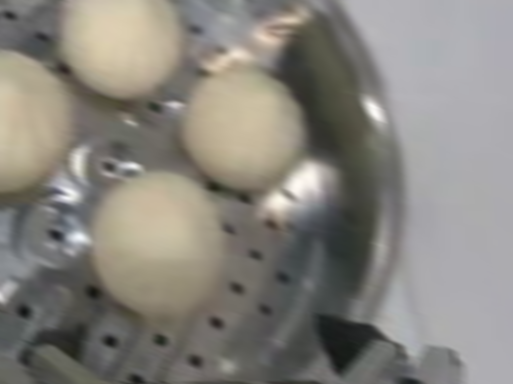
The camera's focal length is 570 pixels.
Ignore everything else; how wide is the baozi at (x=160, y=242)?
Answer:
0.07 m
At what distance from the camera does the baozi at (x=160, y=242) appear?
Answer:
0.27 m
